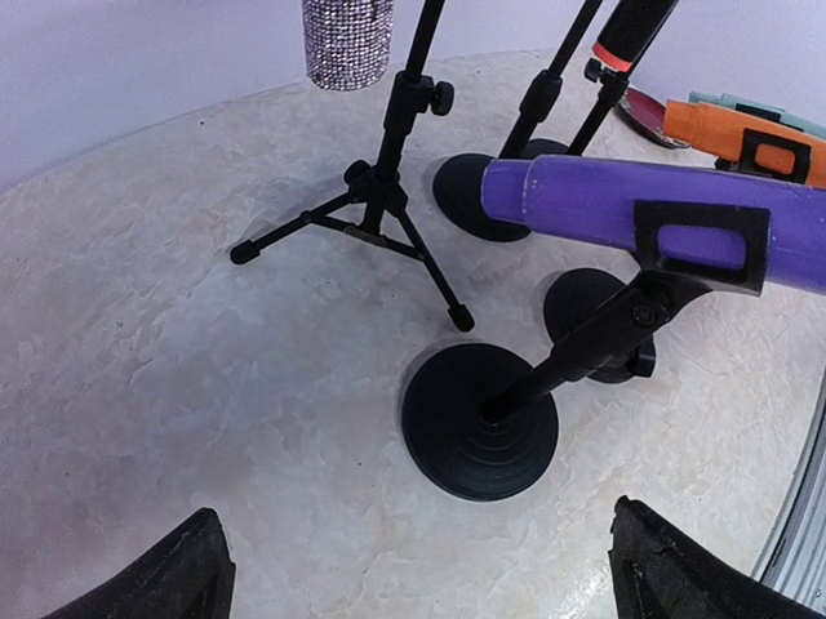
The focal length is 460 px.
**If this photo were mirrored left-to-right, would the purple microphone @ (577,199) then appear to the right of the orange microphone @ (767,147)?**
yes

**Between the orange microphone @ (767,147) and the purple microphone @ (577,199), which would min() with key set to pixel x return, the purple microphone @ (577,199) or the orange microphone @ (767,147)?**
the purple microphone

